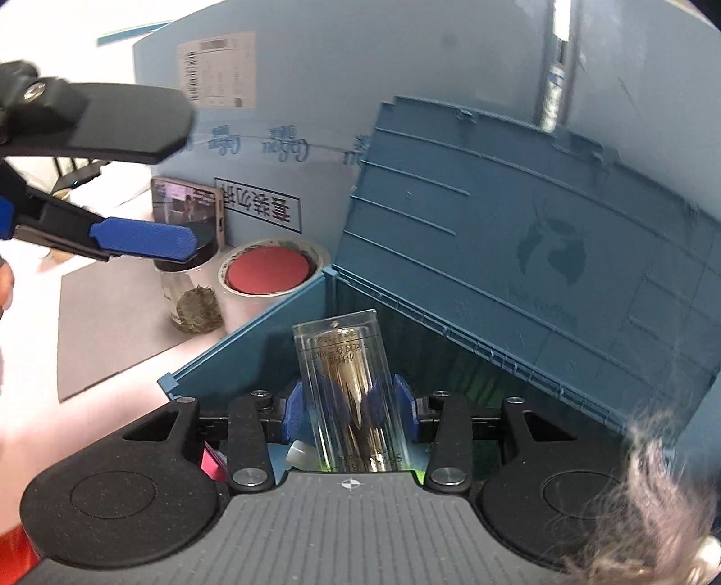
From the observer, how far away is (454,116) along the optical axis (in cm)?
13.4

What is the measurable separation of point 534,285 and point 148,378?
0.892 ft

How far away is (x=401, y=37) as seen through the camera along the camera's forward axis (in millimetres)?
153

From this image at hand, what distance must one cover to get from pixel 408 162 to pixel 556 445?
0.14 m

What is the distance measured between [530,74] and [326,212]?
188mm

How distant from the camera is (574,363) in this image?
0.12 metres

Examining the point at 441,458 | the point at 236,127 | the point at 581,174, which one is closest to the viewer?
the point at 441,458

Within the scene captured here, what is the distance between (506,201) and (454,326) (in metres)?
0.06

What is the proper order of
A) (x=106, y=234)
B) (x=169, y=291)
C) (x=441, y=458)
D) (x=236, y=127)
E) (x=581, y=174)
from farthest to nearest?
(x=236, y=127) → (x=169, y=291) → (x=106, y=234) → (x=581, y=174) → (x=441, y=458)

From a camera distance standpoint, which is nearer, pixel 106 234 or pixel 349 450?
pixel 349 450

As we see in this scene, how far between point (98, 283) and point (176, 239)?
0.28 metres

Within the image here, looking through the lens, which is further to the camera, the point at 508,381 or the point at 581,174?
the point at 508,381

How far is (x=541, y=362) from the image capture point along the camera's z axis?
0.415 feet

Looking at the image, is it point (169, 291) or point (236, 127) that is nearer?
point (169, 291)

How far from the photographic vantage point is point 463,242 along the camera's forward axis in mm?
141

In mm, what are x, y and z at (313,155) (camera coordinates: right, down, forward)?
(-27, -111, 245)

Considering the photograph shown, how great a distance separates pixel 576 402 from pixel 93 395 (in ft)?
1.08

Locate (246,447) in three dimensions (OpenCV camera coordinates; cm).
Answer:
(-2.3, 3.3, 6.7)

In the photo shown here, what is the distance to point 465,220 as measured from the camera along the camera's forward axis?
13.9 cm

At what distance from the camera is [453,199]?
0.14 metres

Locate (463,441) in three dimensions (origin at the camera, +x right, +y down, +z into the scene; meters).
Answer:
(0.027, 0.033, 0.070)

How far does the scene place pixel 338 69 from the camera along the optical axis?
18.9 cm

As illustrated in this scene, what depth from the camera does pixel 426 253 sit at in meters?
0.15
